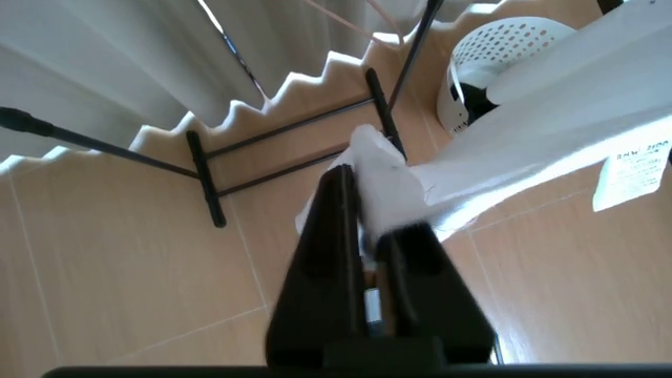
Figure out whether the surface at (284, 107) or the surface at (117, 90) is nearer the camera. the surface at (117, 90)
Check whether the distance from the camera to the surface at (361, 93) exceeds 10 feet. no
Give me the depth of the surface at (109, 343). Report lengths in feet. 4.3 feet
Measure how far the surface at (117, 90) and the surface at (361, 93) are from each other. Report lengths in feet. 2.8 feet
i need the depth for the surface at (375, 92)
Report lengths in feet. 4.4 feet
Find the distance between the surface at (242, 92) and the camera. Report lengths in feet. 4.0 feet
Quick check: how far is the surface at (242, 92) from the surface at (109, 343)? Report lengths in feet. 3.5 feet
